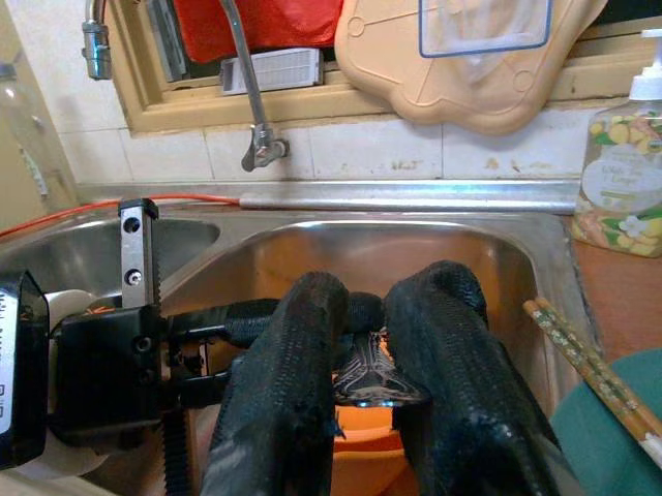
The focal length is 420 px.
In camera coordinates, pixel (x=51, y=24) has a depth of 71.0 centimetres.
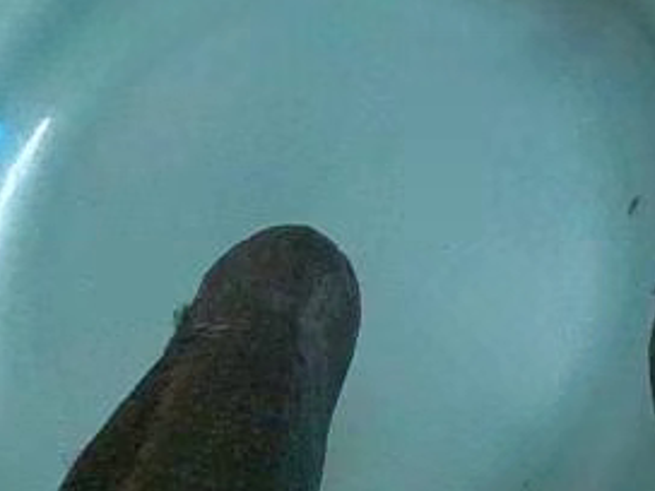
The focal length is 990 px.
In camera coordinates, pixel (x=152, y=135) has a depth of 23.6 centimetres.
